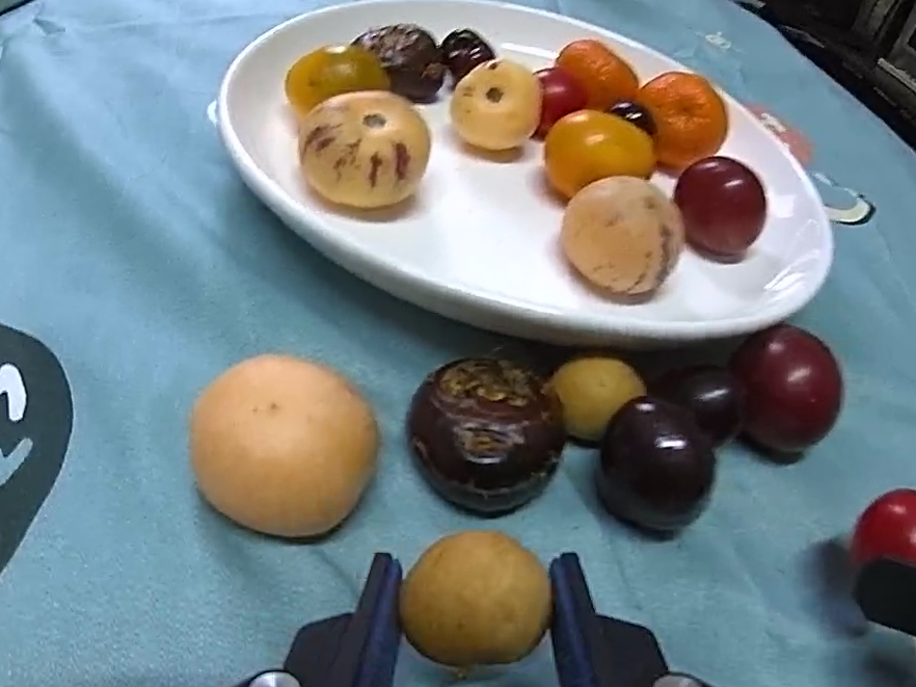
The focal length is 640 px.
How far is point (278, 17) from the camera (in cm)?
33.3
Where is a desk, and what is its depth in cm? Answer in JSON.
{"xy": [79, 195], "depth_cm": 20.2}
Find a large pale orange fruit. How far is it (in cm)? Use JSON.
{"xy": [284, 445], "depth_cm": 13.2}
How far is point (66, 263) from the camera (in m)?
0.182
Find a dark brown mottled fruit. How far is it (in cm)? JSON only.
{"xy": [486, 437], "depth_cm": 15.0}
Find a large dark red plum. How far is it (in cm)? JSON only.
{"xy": [787, 390], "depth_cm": 16.8}
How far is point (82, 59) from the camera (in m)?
0.270
